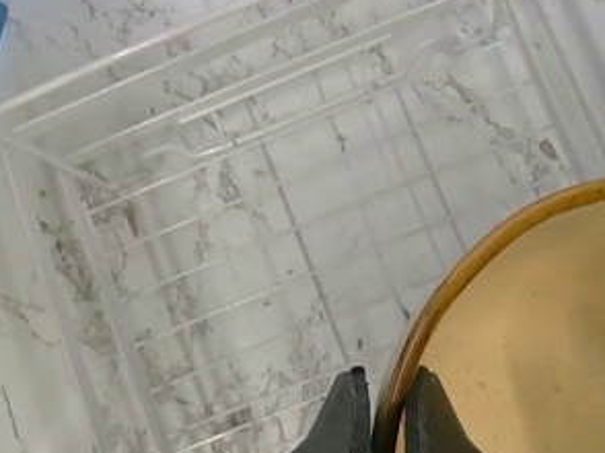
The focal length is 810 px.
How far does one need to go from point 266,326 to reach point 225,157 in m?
0.10

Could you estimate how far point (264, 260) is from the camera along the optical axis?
1.579 ft

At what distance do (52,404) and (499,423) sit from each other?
392 millimetres

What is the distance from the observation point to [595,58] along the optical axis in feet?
1.50

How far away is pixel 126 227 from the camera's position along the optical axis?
505 millimetres

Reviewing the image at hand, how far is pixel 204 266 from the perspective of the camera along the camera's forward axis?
490 mm

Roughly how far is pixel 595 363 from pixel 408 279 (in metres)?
0.30

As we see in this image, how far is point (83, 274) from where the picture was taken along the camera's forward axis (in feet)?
1.66

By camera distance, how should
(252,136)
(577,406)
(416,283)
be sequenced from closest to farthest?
(577,406) → (416,283) → (252,136)

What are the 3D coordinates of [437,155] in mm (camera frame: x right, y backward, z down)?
(79, -469, -41)

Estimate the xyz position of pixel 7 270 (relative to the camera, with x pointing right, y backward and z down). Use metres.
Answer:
(-0.179, -0.518, 0.028)

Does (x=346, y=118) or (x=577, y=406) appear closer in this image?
(x=577, y=406)

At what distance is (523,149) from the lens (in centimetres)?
45.8

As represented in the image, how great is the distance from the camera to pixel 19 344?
19.97 inches

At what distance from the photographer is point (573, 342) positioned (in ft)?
0.52

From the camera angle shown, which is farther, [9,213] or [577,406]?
[9,213]

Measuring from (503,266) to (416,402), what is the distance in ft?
0.13

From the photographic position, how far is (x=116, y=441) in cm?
48.3

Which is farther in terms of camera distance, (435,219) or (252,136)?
(252,136)

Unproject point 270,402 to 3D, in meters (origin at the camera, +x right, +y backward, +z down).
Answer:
(-0.018, -0.465, 0.102)

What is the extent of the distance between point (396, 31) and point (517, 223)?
0.36 m

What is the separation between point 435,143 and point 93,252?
0.708 ft

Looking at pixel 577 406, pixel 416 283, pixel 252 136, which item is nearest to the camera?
pixel 577 406
